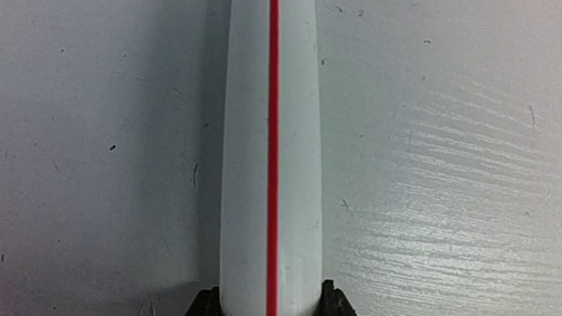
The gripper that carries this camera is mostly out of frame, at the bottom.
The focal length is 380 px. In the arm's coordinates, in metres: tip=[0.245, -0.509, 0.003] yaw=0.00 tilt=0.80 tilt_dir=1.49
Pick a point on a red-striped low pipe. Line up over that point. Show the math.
Red-striped low pipe: at (269, 276)
Where the gripper would land: (274, 301)
Gap right in the picture ≈ -0.002 m
Gap up in the picture ≈ 0.008 m
Picture right, in the arm's axes = (cos(yaw), sin(yaw)) = (cos(0.00), sin(0.00)) = (1.000, 0.000)
Picture up, in the arm's axes = (-sin(yaw), cos(yaw)) = (0.000, 1.000)
Move = gap right · picture right + gap up · picture up = -0.002 · (1.000, 0.000) + 0.008 · (0.000, 1.000) = (-0.002, 0.008) m
Target = tip + move = (0.245, -0.509) + (-0.002, 0.008) = (0.243, -0.501) m
Distance to move = √((-0.002)² + 0.008²) = 0.008 m
Lined up to begin with (within 0.02 m)? 0.008 < 0.02, so yes
